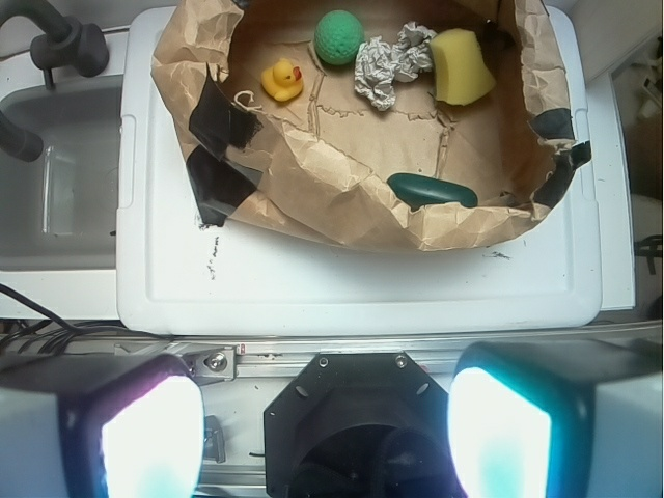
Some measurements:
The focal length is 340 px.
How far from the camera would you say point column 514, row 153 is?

27.2 centimeters.

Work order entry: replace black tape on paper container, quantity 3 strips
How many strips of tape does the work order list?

The work order lists 3 strips of tape.

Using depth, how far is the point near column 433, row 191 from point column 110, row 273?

27.5 centimeters.

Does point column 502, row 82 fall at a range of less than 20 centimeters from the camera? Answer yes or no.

No.

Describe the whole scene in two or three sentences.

A crinkled brown paper container patched with black tape sits on a white plastic surface, holding a few small items such as a toy duck, a green ball and a yellow sponge-like piece. A grey sink with a dark faucet is on the left. Along the bottom are metal rails, a black bracket and two brightly glowing parts of the gripper.

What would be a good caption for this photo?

A robot's view of small odds and ends in an open brown paper container beside a sink.

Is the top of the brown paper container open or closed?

The top of the brown paper container is open.

